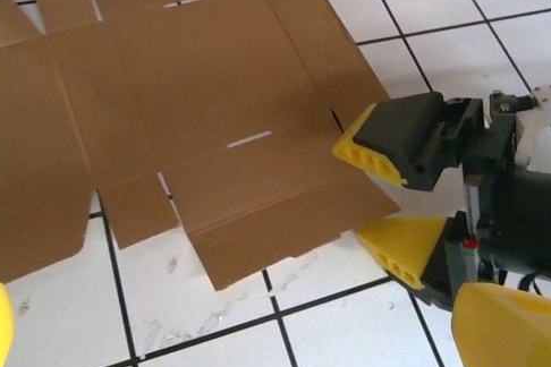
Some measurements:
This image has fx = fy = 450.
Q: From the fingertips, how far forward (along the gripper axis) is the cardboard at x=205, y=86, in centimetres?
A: 28.6 cm
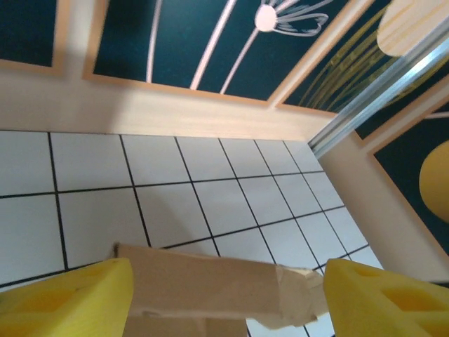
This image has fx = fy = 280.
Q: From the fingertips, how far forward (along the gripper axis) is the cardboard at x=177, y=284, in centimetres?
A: 7.7 cm
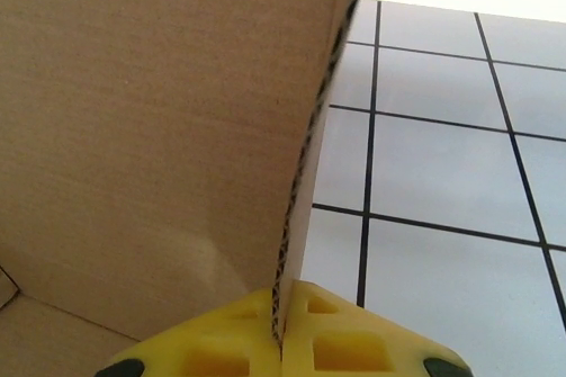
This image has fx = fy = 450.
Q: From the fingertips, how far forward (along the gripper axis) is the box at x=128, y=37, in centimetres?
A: 2.8 cm
